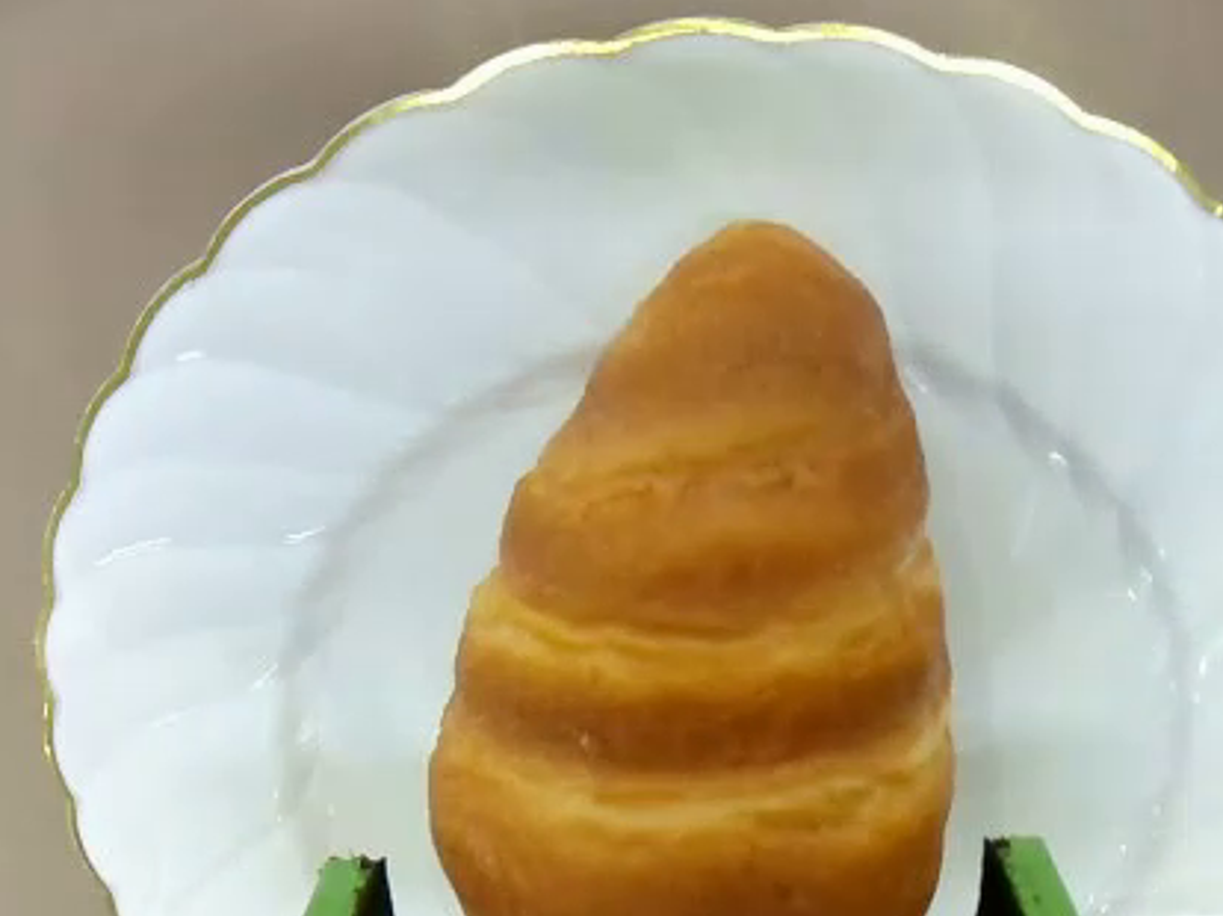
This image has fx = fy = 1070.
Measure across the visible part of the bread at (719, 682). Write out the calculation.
Real size ≈ 6.2 cm
Edges: (464, 622), (949, 737)
Apparent size = sqrt((949 - 464)^2 + (737 - 622)^2) = 498 px
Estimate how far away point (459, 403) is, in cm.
13.7
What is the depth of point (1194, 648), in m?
0.14
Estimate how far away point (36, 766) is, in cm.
17.7
